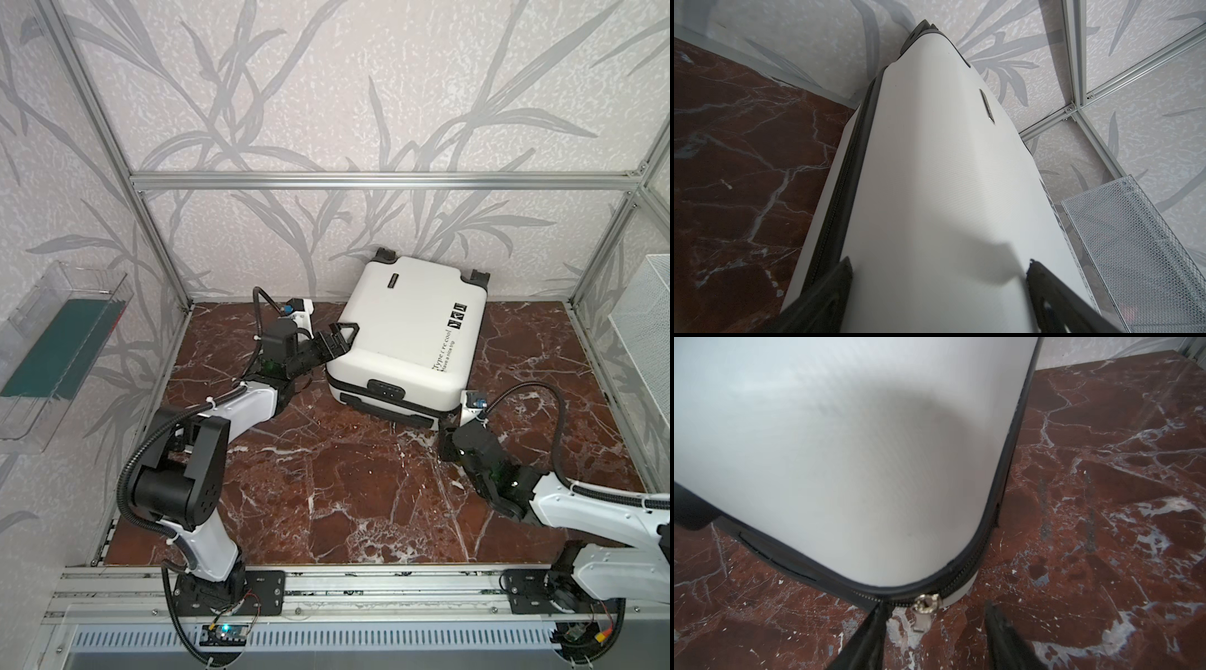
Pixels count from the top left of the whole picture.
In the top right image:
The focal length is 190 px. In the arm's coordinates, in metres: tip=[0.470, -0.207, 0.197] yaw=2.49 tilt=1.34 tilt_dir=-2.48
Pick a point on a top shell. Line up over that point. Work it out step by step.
Top shell: pixel (933, 173)
Spot straight below the gripper: (938, 274)
Offset right in the image ≈ -0.022 m
Offset up in the image ≈ 0.039 m
Image right, in the arm's axes = (cos(yaw), sin(yaw)) = (cos(2.49), sin(2.49)) = (-0.795, 0.606)
Image up, in the arm's axes = (-sin(yaw), cos(yaw)) = (-0.606, -0.795)
Move = offset right × image right + offset up × image up = -0.022 × (-0.795, 0.606) + 0.039 × (-0.606, -0.795) = (-0.006, -0.044) m
Goal = tip + move = (0.470, -0.207) + (-0.006, -0.044) = (0.464, -0.251) m
Length of the move = √((-0.006)² + (-0.044)²) = 0.044 m
Already lined up (within 0.02 m)? 0.044 ≥ 0.02, so no
